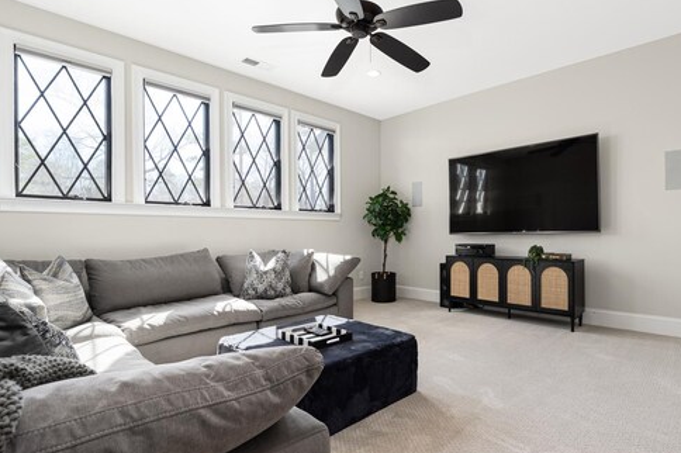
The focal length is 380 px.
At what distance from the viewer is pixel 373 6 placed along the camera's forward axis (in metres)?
2.46

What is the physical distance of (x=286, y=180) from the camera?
15.6 ft

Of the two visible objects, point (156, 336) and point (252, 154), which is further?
point (252, 154)

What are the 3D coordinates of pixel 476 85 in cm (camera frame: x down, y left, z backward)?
(-171, -166, -445)

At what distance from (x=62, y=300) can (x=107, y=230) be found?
1.07 m

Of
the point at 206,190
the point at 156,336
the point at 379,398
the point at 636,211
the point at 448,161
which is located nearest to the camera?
the point at 379,398

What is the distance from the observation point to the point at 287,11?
10.3 feet

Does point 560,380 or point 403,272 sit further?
point 403,272

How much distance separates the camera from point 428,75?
418cm

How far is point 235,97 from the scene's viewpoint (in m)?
4.33

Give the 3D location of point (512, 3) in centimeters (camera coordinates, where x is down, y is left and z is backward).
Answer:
(-172, -134, -282)

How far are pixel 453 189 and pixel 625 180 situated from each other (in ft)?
6.23

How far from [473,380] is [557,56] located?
330cm

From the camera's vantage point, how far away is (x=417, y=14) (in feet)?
7.70

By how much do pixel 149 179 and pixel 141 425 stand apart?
3.70m

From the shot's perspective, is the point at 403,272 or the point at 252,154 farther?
the point at 403,272

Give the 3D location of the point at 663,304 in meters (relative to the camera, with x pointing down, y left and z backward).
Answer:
(0.73, -3.01, -3.18)

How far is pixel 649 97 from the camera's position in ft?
10.8

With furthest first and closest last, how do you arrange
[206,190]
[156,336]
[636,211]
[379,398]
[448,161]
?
1. [448,161]
2. [206,190]
3. [636,211]
4. [156,336]
5. [379,398]

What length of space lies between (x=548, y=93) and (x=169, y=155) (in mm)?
4073

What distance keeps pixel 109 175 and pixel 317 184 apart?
2.40 meters

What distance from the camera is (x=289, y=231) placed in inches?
188

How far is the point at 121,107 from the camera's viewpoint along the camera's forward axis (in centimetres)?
363
